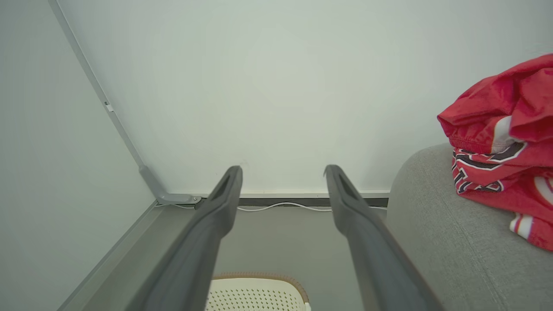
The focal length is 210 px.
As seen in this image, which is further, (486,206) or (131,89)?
(131,89)

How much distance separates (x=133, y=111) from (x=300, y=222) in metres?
0.632

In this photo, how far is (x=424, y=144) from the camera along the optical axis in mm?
548

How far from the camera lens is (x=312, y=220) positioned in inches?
26.42

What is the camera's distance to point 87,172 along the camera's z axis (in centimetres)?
58.2

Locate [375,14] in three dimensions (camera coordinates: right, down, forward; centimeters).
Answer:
(19.8, -27.8, 41.8)

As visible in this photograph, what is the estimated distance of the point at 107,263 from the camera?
617 mm

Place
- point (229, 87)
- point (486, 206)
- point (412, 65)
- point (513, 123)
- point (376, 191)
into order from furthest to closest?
1. point (376, 191)
2. point (229, 87)
3. point (412, 65)
4. point (486, 206)
5. point (513, 123)

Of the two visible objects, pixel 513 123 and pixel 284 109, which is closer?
pixel 513 123

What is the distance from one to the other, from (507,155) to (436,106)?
32.5 centimetres

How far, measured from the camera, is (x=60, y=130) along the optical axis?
0.525 m

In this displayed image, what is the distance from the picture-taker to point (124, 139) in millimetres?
695

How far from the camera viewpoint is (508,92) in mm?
225

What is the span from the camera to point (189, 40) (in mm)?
521

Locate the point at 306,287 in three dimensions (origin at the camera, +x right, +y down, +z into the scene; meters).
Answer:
(0.073, 0.321, 0.505)

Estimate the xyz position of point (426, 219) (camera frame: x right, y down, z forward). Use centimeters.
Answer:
(22.2, 9.8, 31.1)

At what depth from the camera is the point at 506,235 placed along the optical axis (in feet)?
0.720

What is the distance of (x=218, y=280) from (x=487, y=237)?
0.447 metres

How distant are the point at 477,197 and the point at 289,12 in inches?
18.04

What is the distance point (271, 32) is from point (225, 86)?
0.601 ft

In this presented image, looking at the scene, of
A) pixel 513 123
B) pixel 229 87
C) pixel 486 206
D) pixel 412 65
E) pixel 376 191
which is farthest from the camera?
pixel 376 191

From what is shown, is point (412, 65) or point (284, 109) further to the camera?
point (284, 109)

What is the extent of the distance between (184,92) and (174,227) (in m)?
0.470
